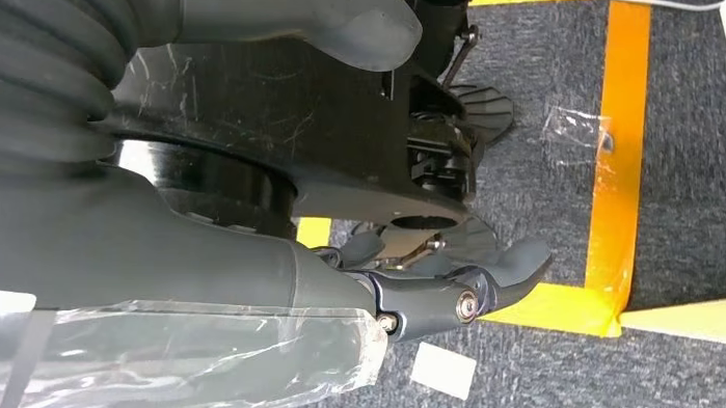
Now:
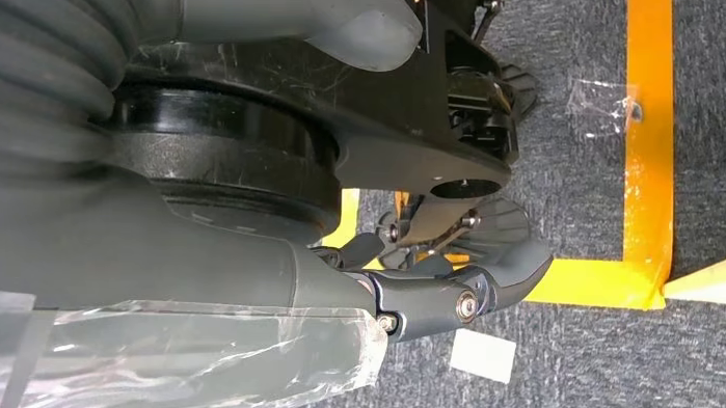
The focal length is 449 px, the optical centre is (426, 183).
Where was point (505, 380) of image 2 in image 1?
[463, 396]
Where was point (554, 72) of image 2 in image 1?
[532, 97]
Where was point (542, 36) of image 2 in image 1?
[524, 61]
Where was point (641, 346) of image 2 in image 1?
[595, 371]
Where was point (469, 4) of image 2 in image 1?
[447, 35]
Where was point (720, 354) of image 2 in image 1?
[668, 383]
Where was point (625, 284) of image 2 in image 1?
[585, 310]
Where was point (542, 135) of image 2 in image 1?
[516, 158]
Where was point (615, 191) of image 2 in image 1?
[582, 219]
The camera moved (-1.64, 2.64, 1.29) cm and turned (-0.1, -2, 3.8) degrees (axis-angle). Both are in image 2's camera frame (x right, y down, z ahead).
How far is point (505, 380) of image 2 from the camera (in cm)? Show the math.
In image 1: (463, 396)
Lens distortion: small
Corrected for the turn = (463, 396) rotated by (0.1, 2, -3.8) degrees = (493, 392)
Shift in x = 493 - 505 = -12 px
Pixels from centre = 493 - 426 = 67 px
Depth = (focal length * move right - pixels from centre * move ahead) / shift = (449 * (-1.64) - 67 * 1.29) / (-12) = (-736.36 - 86.43) / (-12) = -822.79 / (-12) = 68.6 cm
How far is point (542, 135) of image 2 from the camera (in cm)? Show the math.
In image 1: (516, 158)
Lens distortion: small
Corrected for the turn = (516, 158) rotated by (0.1, 2, -3.8) degrees = (531, 151)
Shift in y = 151 - 135 = 16 px
Pixels from centre = 151 - 183 = -32 px
Depth = (focal length * move down - pixels from centre * move ahead) / shift = (449 * 2.64 - (-32) * 1.29) / 16 = (1185.36 - (-41.28)) / 16 = 1226.64 / 16 = 76.7 cm
